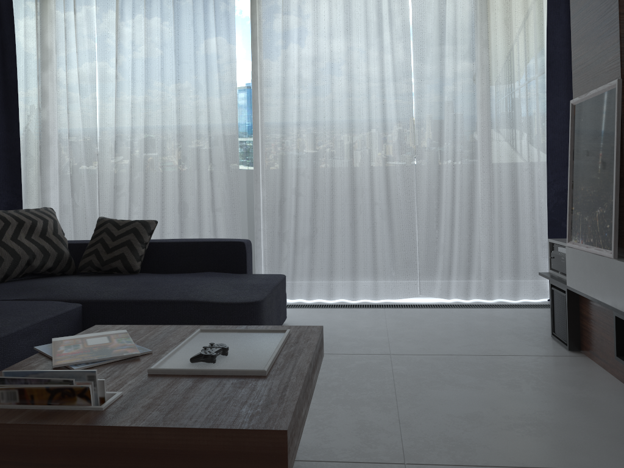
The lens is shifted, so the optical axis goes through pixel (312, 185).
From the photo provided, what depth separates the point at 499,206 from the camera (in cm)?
381

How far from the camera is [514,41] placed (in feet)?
12.5

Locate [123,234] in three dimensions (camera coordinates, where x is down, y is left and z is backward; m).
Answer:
(0.30, 1.17, -3.33)

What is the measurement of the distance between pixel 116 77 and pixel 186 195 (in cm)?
105

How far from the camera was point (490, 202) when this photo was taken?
3.77 meters

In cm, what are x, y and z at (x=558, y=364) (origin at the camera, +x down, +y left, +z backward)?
(80, -110, -240)

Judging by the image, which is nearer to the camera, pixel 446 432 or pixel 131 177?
pixel 446 432

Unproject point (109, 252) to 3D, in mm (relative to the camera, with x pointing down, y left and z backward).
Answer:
(403, 1227, -3259)

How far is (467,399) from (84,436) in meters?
1.44

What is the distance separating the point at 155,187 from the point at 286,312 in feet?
5.06

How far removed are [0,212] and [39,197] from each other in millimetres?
1074

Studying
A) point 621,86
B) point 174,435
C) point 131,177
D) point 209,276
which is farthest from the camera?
point 131,177

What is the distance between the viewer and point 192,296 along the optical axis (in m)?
2.58

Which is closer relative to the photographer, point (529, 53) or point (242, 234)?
point (529, 53)

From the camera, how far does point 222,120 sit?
4.03 metres

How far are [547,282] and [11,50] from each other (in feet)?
14.3

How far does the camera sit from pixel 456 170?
12.5 ft

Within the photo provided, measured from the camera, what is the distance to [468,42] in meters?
3.81

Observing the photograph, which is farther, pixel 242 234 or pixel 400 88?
pixel 242 234

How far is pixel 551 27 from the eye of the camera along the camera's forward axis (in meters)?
3.73

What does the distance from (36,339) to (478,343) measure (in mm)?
2056

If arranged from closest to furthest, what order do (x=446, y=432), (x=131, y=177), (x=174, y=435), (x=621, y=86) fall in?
(x=174, y=435)
(x=446, y=432)
(x=621, y=86)
(x=131, y=177)

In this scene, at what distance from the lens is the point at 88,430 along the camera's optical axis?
105 centimetres
